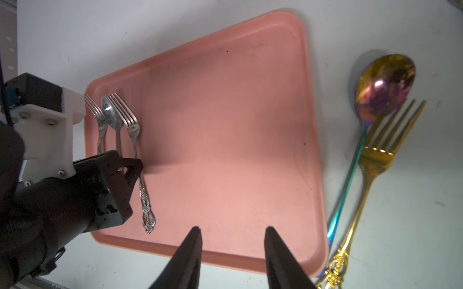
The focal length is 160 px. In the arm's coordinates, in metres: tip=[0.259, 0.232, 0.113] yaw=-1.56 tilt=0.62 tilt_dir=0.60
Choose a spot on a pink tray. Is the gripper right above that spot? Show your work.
Pink tray: at (226, 119)
Where the gripper would land: (265, 193)
Offset right in the image ≈ -0.050 m
Offset up in the image ≈ 0.084 m
Image right, in the arm's axes = (cos(yaw), sin(yaw)) = (cos(-1.56), sin(-1.56)) = (0.011, -1.000)
Image up, in the arm's axes = (-sin(yaw), cos(yaw)) = (1.000, 0.011)
Move = offset right * image right + offset up * image up = -0.050 * (0.011, -1.000) + 0.084 * (1.000, 0.011) = (0.083, 0.051) m
New position = tip + move = (0.259, 0.232) + (0.083, 0.051) = (0.342, 0.283) m
Distance to move = sqrt(0.083^2 + 0.051^2) = 0.097 m
Lined up (within 0.02 m)? 0.097 >= 0.02, so no
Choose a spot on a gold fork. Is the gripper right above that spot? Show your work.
Gold fork: at (375, 160)
Where the gripper would land: (265, 193)
Offset right in the image ≈ 0.103 m
Offset up in the image ≈ 0.039 m
Image right, in the arm's axes = (cos(yaw), sin(yaw)) = (cos(-1.56), sin(-1.56)) = (0.011, -1.000)
Image up, in the arm's axes = (-sin(yaw), cos(yaw)) = (1.000, 0.011)
Move = offset right * image right + offset up * image up = 0.103 * (0.011, -1.000) + 0.039 * (1.000, 0.011) = (0.040, -0.103) m
New position = tip + move = (0.259, 0.232) + (0.040, -0.103) = (0.299, 0.129) m
Distance to move = sqrt(0.040^2 + (-0.103)^2) = 0.110 m
Lined up (within 0.02 m)? 0.110 >= 0.02, so no
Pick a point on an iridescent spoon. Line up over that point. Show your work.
Iridescent spoon: at (386, 82)
Where the gripper would land: (265, 193)
Offset right in the image ≈ 0.106 m
Offset up in the image ≈ 0.103 m
Image right, in the arm's axes = (cos(yaw), sin(yaw)) = (cos(-1.56), sin(-1.56)) = (0.011, -1.000)
Image up, in the arm's axes = (-sin(yaw), cos(yaw)) = (1.000, 0.011)
Move = offset right * image right + offset up * image up = 0.106 * (0.011, -1.000) + 0.103 * (1.000, 0.011) = (0.104, -0.105) m
New position = tip + move = (0.259, 0.232) + (0.104, -0.105) = (0.363, 0.127) m
Distance to move = sqrt(0.104^2 + (-0.105)^2) = 0.148 m
Lined up already (within 0.02 m)? 0.148 >= 0.02, so no
